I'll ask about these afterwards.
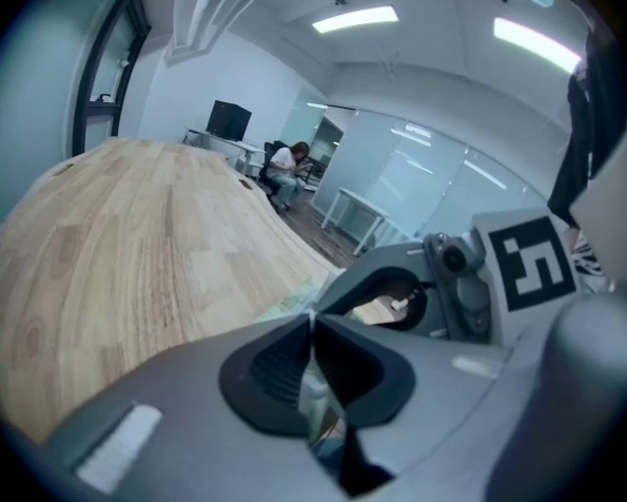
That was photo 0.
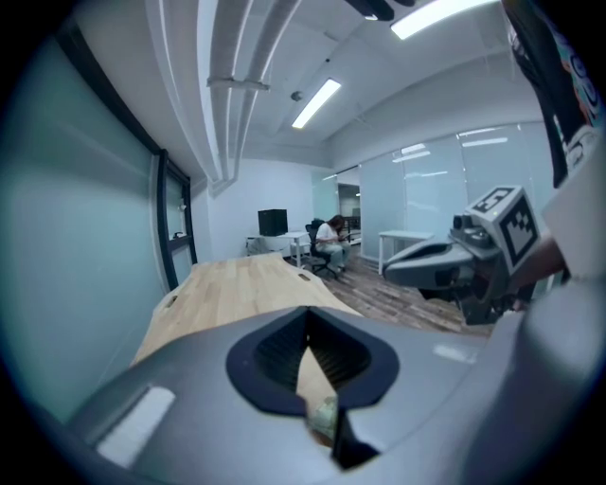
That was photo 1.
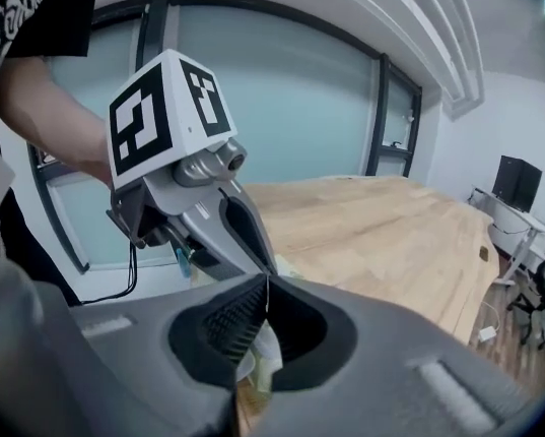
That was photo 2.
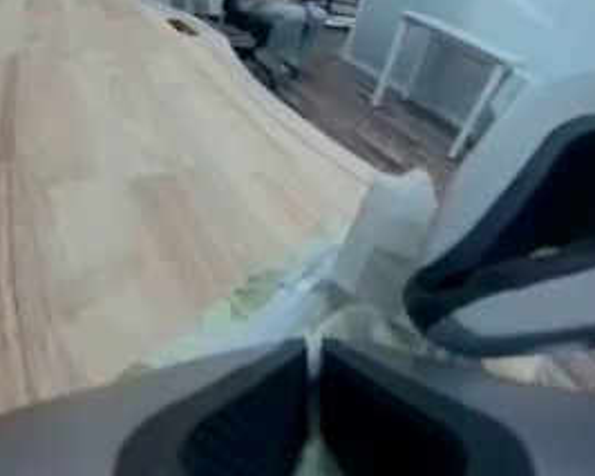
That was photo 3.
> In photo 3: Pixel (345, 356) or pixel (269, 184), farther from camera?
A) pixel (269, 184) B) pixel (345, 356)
A)
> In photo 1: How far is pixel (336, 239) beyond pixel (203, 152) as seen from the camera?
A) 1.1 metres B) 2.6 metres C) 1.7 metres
A)
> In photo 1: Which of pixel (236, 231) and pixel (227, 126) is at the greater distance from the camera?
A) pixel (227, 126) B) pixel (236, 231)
B)
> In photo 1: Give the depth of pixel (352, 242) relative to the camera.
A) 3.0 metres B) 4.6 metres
B)
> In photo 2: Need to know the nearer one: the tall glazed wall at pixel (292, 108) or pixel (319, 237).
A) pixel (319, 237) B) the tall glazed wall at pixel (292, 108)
A)
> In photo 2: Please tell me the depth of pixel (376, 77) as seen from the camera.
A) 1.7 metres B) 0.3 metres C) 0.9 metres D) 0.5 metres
C)
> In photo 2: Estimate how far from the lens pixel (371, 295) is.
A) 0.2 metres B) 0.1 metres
A)
